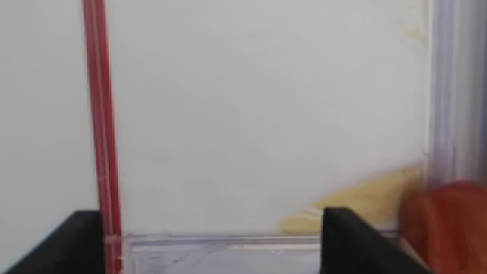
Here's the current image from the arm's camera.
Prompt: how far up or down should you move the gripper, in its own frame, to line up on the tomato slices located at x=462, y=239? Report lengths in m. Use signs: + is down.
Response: 0.067

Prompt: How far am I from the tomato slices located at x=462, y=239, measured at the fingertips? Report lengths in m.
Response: 0.167

